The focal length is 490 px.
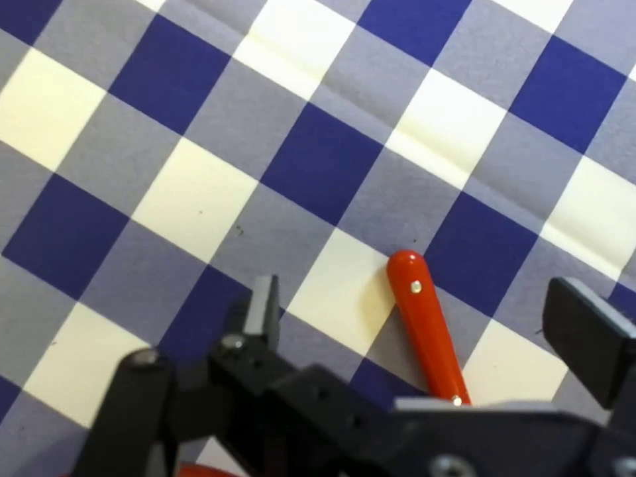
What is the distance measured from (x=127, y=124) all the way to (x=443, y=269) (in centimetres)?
15.9

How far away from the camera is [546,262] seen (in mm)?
223

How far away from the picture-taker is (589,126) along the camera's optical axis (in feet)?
0.75

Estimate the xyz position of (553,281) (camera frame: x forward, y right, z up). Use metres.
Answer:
(0.157, 0.076, -0.014)

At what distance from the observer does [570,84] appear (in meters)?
0.23

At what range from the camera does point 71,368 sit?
214 mm

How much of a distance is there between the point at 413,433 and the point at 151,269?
6.57 inches

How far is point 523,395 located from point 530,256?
0.207 feet

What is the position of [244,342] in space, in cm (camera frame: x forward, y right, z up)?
(11.3, -1.7, -2.4)

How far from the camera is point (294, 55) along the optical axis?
0.745 feet

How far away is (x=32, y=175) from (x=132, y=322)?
0.266 ft

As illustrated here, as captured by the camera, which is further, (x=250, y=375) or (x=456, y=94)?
(x=456, y=94)

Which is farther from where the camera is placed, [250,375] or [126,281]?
[126,281]

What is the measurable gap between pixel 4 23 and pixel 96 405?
180 mm

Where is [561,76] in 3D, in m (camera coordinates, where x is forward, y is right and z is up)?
(0.230, 0.115, 0.076)

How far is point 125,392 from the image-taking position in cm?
9.4

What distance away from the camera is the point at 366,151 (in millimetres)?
225

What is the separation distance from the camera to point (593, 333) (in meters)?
0.14

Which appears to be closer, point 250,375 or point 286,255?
point 250,375

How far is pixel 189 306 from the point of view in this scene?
0.22 m

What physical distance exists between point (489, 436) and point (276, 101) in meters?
0.18
